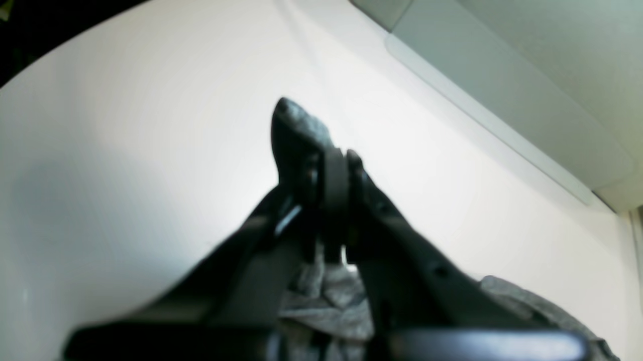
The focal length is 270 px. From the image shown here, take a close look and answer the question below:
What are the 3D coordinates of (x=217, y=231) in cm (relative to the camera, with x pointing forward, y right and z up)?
(25.1, -10.1, -4.5)

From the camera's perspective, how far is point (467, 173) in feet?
1.444

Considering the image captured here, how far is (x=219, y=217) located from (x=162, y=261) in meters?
0.058

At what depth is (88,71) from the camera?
0.905ft

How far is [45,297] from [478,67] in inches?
25.10

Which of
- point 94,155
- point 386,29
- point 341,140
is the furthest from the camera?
point 386,29

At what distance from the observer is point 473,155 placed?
46.8 cm

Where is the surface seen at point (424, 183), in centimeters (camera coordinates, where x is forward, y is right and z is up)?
(39.0, 14.0, 0.0)

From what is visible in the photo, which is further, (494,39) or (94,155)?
(494,39)

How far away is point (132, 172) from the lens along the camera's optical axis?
25.0 centimetres

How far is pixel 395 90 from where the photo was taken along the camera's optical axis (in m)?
0.467

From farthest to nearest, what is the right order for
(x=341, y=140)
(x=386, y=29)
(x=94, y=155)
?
(x=386, y=29) > (x=341, y=140) > (x=94, y=155)

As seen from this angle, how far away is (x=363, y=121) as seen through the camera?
40.1 centimetres

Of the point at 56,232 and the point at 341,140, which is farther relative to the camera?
the point at 341,140

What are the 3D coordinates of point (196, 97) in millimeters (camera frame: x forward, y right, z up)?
(311, -149, 98)

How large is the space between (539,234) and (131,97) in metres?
0.606

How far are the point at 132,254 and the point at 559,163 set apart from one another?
73.2 centimetres

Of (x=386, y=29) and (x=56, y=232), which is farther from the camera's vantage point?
(x=386, y=29)

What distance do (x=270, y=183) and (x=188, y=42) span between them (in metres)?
0.212

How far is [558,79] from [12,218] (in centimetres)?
71.6

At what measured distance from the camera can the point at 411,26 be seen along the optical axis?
0.494m

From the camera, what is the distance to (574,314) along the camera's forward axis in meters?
0.386

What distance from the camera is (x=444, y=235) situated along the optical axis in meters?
0.355
